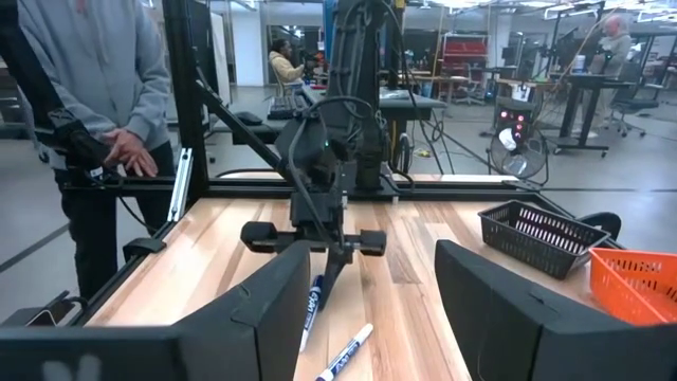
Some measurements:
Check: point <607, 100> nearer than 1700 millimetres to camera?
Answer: no
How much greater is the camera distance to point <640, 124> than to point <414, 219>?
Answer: ~3938 millimetres
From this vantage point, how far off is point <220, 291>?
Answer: ~445 millimetres
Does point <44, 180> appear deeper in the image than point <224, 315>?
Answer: yes
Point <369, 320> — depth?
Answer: ~403 millimetres
